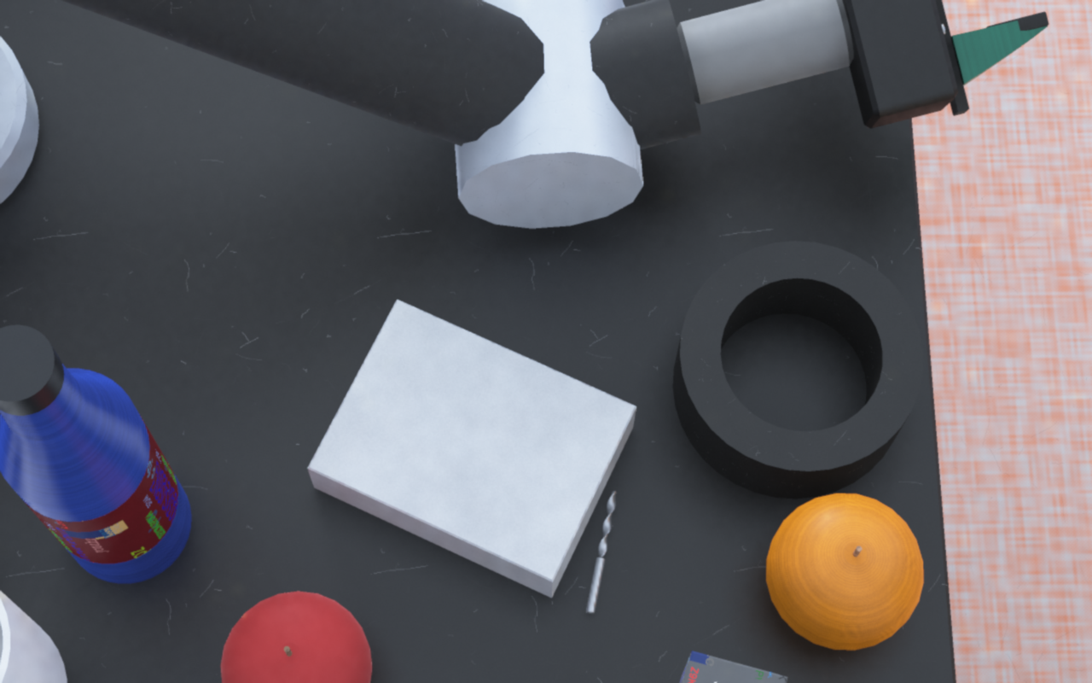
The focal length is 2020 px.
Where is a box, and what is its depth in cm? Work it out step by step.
Pixel: (473, 447)
Opposite edges: (350, 388), (596, 503)
Size in pixels = sqrt((596 - 350)**2 + (503 - 388)**2) = 272 px
Actual size ~ 12.8 cm
Depth = focal length * actual size / size in pixels = 2020 * 12.8 / 272 = 95.1 cm
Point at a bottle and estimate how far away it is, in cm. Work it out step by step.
Pixel: (87, 463)
Opposite edges: (23, 500), (133, 405)
Size in pixels = sqrt((133 - 23)**2 + (500 - 405)**2) = 145 px
Actual size ~ 5.9 cm
Depth = focal length * actual size / size in pixels = 2020 * 5.9 / 145 = 82.2 cm
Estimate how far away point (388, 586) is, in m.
0.955
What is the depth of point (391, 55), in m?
0.888
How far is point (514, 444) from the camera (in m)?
0.943
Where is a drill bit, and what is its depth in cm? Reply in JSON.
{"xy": [600, 558], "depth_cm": 95.6}
